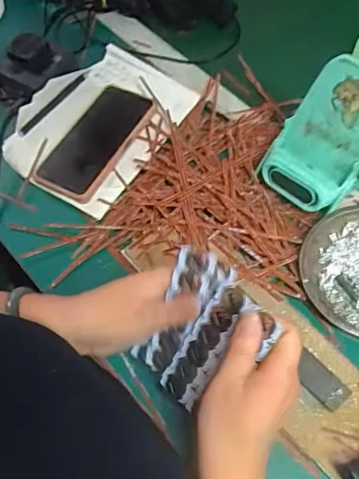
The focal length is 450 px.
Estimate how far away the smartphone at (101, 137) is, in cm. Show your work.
Opposite edges: (138, 93), (58, 192)
Physical size across the view ~ 15.1 cm
Apparent size = sqrt((138 - 58)**2 + (192 - 93)**2) = 127 px
Depth = focal length * physical size / apparent size = 450 * 15.1 / 127 = 53.5 cm
